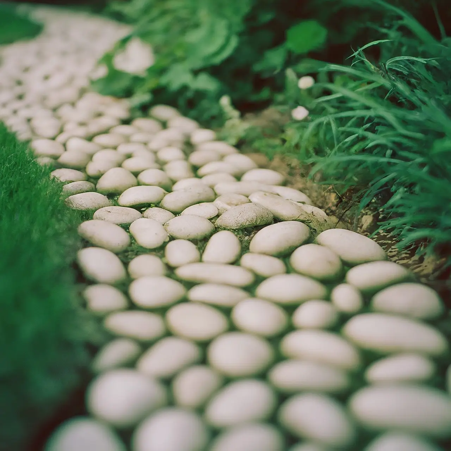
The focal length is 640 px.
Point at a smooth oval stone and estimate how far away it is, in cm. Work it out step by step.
Location: (394, 334)
Edges: (344, 326), (447, 344)
Apparent size = √((447 - 344)² + (344 - 326)²) = 105 px
Actual size ≈ 10.0 cm
Distance from the camera = focal length × actual size / apparent size = 640 × 10.0 / 105 = 61.0 cm
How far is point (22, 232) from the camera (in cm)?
68.9
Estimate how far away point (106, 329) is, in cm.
61.7
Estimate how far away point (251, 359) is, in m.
0.588
